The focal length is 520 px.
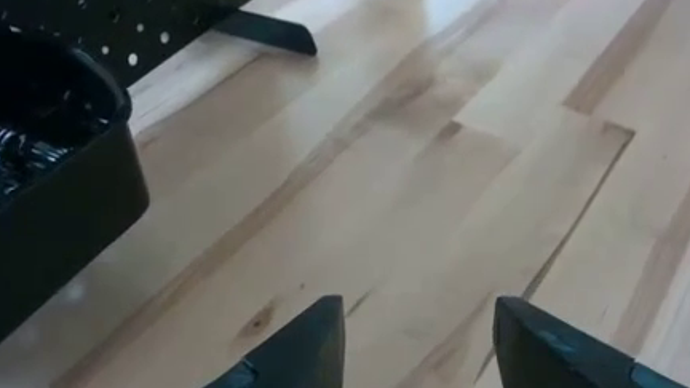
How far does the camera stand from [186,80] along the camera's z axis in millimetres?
347

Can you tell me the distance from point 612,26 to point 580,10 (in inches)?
1.11

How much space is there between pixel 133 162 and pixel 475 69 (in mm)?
224

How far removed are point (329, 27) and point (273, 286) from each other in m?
0.224

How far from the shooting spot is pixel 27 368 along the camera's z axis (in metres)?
0.206

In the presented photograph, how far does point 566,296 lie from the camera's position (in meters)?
0.204

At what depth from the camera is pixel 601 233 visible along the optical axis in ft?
0.738

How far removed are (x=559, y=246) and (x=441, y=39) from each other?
7.38 inches

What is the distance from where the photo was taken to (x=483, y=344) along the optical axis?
19.3 centimetres

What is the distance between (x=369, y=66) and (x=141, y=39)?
13.6 cm

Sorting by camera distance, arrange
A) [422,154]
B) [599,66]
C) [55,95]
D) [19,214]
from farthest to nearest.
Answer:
[599,66] > [422,154] > [55,95] > [19,214]

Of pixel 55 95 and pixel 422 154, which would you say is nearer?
pixel 55 95

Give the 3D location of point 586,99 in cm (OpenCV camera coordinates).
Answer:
(14.0, -5.4, 29.5)

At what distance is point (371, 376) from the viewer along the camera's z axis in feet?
0.618

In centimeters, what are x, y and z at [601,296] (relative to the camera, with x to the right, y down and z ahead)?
(10.4, 4.2, 20.2)

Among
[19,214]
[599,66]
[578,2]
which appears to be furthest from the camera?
[578,2]

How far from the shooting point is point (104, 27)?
0.285 meters

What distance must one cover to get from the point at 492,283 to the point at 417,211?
0.052m

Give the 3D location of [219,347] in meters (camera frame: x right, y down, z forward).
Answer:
(-0.049, 0.061, 0.204)

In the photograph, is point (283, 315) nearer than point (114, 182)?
No

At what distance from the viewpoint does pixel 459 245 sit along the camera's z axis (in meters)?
0.229

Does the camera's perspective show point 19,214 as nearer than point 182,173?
Yes

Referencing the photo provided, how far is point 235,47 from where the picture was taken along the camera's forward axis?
37.2cm
